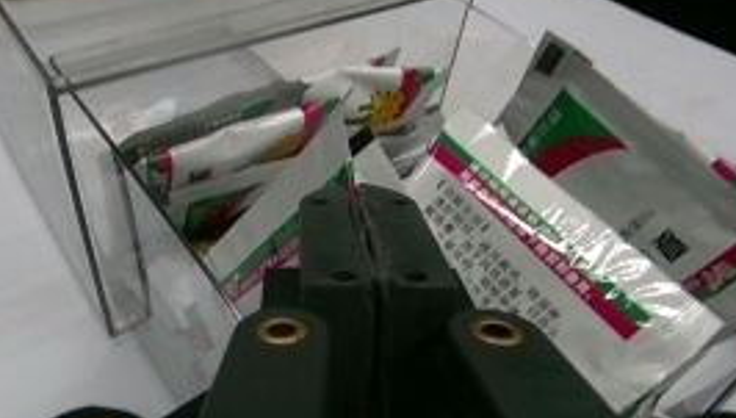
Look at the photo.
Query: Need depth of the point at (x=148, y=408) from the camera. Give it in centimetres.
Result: 19.9
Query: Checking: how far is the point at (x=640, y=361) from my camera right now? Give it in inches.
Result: 5.2
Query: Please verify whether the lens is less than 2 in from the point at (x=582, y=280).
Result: No
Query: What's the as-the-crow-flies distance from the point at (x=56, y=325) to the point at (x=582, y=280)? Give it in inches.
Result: 7.2
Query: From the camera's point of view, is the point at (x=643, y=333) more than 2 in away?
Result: Yes
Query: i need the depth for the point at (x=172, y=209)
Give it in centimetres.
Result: 16.8
